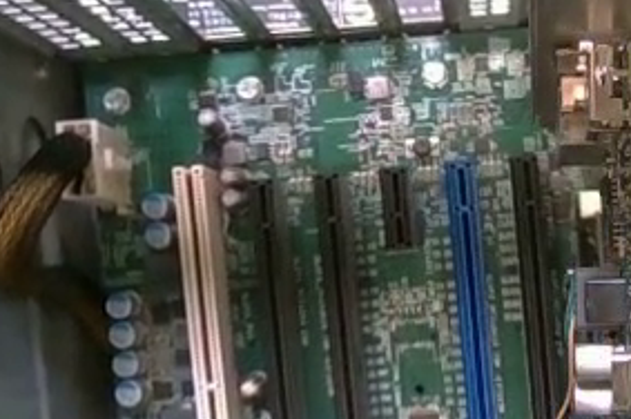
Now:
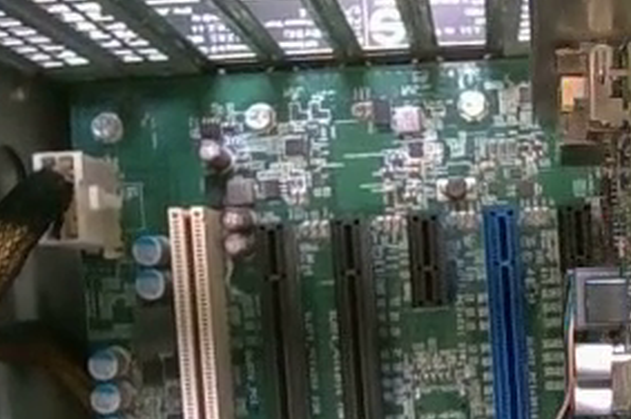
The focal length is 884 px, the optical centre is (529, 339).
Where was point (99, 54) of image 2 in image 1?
[110, 36]
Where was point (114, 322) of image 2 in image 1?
[127, 269]
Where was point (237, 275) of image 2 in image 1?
[233, 226]
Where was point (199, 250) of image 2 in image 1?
[200, 204]
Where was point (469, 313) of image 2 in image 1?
[436, 254]
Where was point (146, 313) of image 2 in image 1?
[155, 260]
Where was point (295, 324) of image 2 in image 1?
[284, 267]
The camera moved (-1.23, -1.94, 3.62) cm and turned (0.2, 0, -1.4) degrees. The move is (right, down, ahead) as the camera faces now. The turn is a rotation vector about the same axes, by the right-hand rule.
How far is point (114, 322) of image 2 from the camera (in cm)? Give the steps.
In image 1: (127, 269)
Lens distortion: small
Without the rotation = (127, 269) rotated by (-0.2, 0, 1.4) degrees = (129, 262)
Parallax in y = 262 - 322 = -60 px
Pixels from centre = 262 - 339 = -77 px
Depth = (focal length × move down - pixels from centre × move ahead) / parallax = (884 × (-1.94) - (-77) × 3.62) / (-60) = (-1714.96 - (-278.74)) / (-60) = -1436.22 / (-60) = 23.9 cm
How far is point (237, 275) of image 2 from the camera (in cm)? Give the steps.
In image 1: (233, 226)
Lens distortion: small
Without the rotation = (233, 226) rotated by (-0.2, 0, 1.4) degrees = (236, 222)
Parallax in y = 222 - 275 = -53 px
Pixels from centre = 222 - 339 = -117 px
Depth = (focal length × move down - pixels from centre × move ahead) / parallax = (884 × (-1.94) - (-117) × 3.62) / (-53) = (-1714.96 - (-423.54)) / (-53) = -1291.42 / (-53) = 24.4 cm
